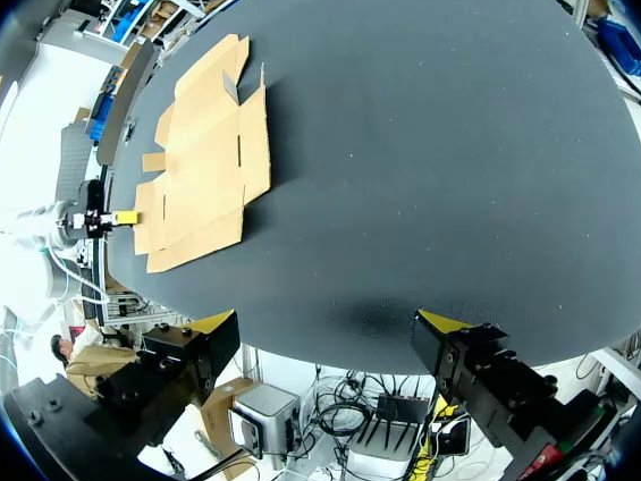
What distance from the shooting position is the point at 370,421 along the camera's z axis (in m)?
0.77

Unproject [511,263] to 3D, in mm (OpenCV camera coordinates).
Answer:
(131, 17, 126)

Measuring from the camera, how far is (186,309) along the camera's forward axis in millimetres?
288

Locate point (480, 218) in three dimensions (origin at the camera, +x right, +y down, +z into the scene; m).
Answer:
(0.110, -0.015, 0.138)

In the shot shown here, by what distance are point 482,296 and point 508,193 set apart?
2.96 inches

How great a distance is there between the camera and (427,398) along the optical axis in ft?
2.28

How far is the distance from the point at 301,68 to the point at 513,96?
21.8 centimetres

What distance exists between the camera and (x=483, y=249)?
136 millimetres

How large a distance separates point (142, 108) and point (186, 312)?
2.328ft

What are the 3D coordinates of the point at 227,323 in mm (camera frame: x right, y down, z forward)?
(-43, 39, 101)

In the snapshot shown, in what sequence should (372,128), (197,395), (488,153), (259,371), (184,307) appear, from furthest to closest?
1. (259,371)
2. (184,307)
3. (372,128)
4. (488,153)
5. (197,395)

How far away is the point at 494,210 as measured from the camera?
0.13m

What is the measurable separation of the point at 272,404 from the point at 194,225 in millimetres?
956

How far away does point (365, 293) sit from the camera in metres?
0.17

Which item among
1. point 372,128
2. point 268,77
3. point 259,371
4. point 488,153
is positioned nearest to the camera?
point 488,153

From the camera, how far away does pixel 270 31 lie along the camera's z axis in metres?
0.26

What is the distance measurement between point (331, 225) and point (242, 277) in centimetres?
11.2

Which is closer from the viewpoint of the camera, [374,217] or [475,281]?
[475,281]

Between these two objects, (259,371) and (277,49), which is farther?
(259,371)

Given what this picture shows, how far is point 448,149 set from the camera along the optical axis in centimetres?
14.9

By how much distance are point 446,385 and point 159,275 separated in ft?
1.36

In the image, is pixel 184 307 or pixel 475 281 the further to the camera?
pixel 184 307

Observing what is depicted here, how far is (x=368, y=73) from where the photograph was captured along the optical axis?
180mm
